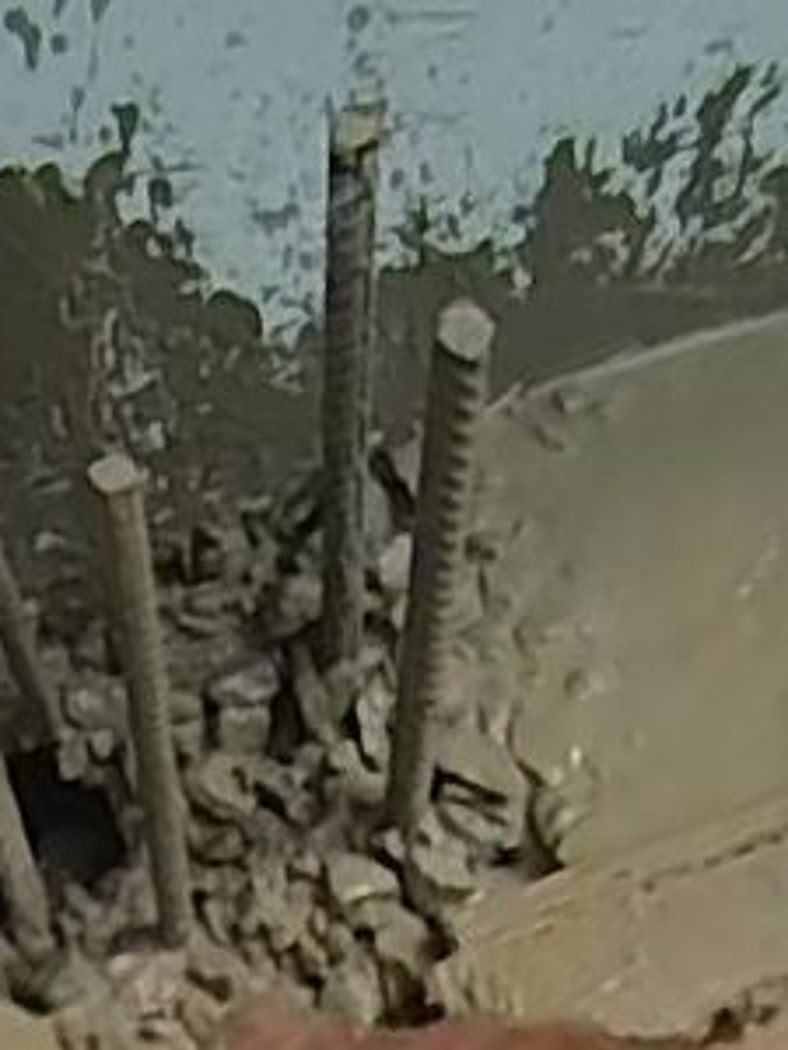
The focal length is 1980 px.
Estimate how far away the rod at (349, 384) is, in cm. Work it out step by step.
Edges: (356, 104), (336, 663)
Physical size ~ 15.7 cm
Apparent size = sqrt((356 - 336)**2 + (663 - 104)**2) = 559 px
Depth = focal length * physical size / apparent size = 1980 * 15.7 / 559 = 55.6 cm
